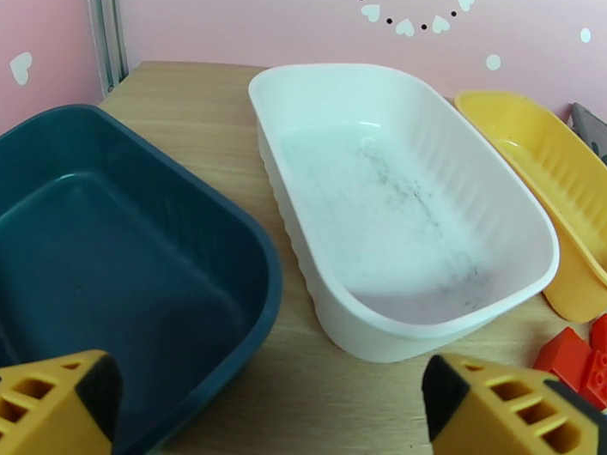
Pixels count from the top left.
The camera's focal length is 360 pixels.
If every pixel's y were replaced by height minus y, which side would the yellow tray at column 567, row 178 land on, left or right? right
If one arm comes in from the left edge of the photo and another from the right, which arm is nearer to the yellow tray at column 567, row 178, right or left? right
If I poke the white tray at column 420, row 238 on its right side, will it slide toward the centre of the photo? yes
